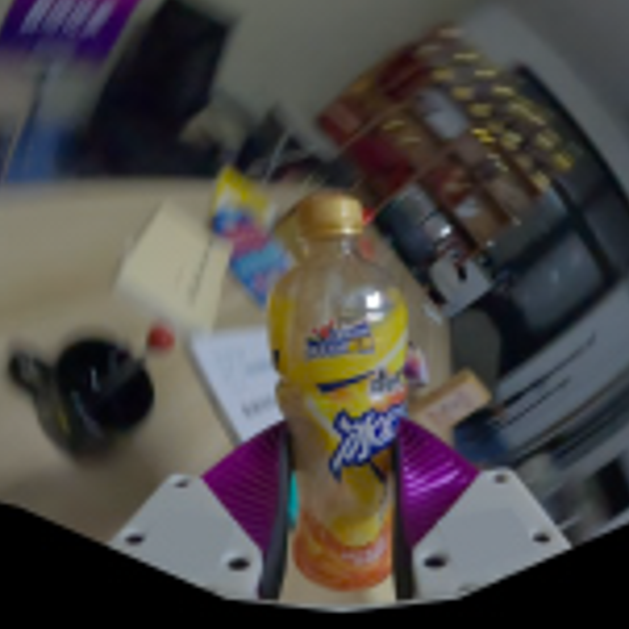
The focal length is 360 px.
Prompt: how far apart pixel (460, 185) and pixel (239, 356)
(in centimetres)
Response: 292.6

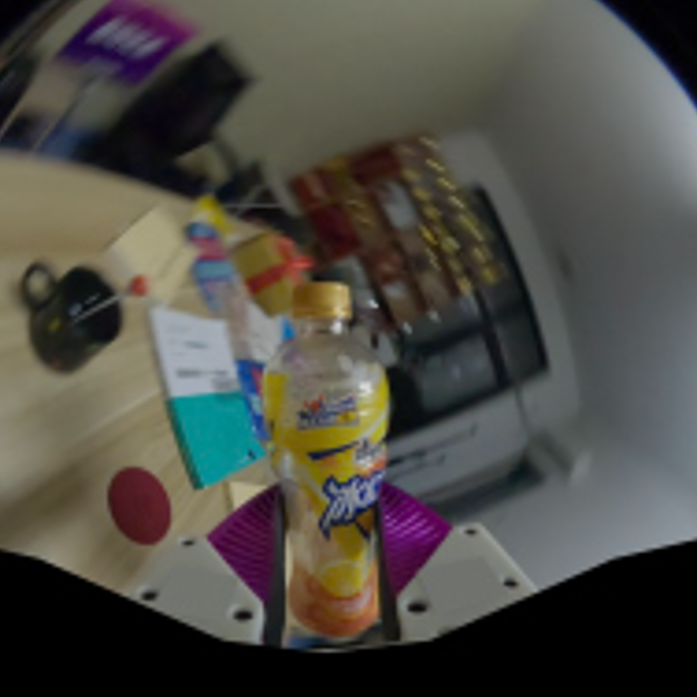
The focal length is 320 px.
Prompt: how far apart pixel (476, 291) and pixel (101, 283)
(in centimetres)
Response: 359.9

